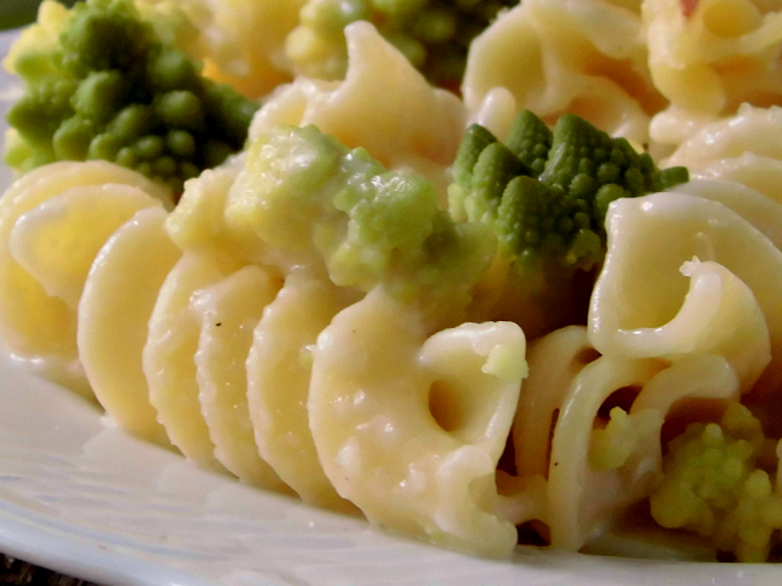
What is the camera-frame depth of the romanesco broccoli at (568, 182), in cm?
22.5
